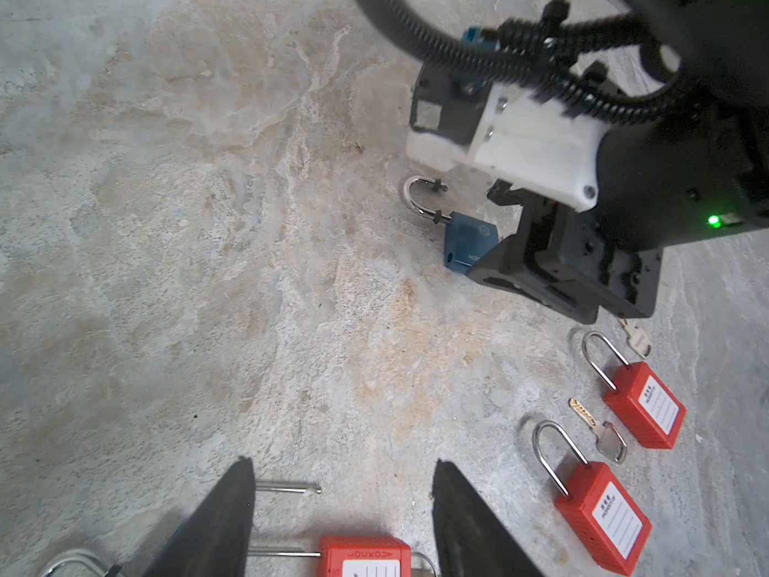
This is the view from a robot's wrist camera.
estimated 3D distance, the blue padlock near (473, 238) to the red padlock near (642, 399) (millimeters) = 165
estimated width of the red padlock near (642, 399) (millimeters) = 42
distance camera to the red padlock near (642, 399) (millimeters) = 272
